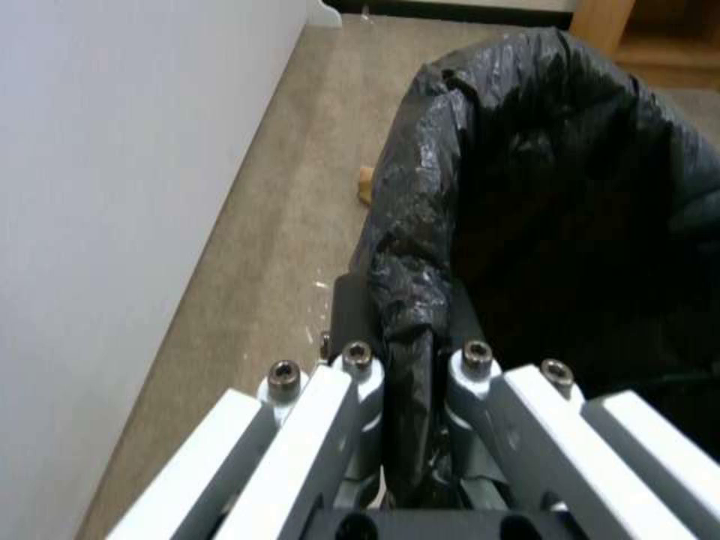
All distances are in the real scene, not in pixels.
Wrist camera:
From the point at (604, 210) to the point at (46, 232) it is 49.3 cm.
The range from the camera to the point at (295, 283) is 69.5 cm.
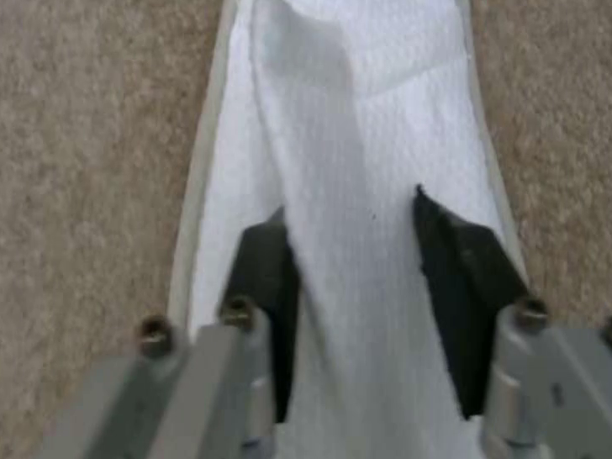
From the point at (549, 44) to the point at (126, 14) it is 16.9 cm.
The range from the camera to the point at (549, 44) is 16.4 cm.
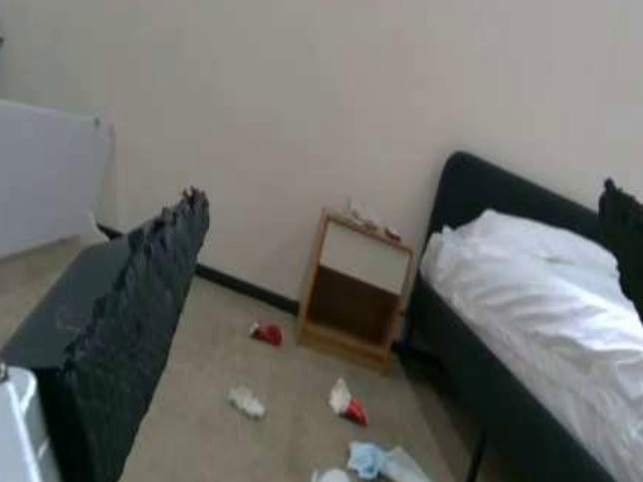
From the point at (202, 56) to the point at (607, 408) it is 198.1 cm.
The range from the camera to the point at (607, 408) is 95.1 cm.
